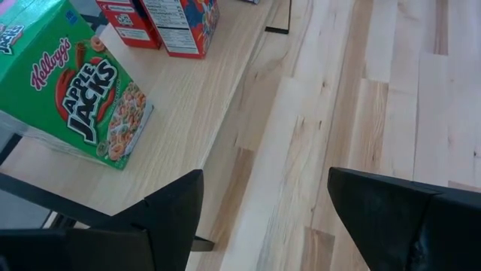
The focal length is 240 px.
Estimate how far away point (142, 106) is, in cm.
22.7
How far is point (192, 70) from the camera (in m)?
0.262
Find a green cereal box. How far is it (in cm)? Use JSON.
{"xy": [71, 93], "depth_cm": 15.5}
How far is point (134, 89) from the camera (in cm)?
21.2
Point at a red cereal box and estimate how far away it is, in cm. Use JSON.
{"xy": [184, 19], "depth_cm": 21.9}
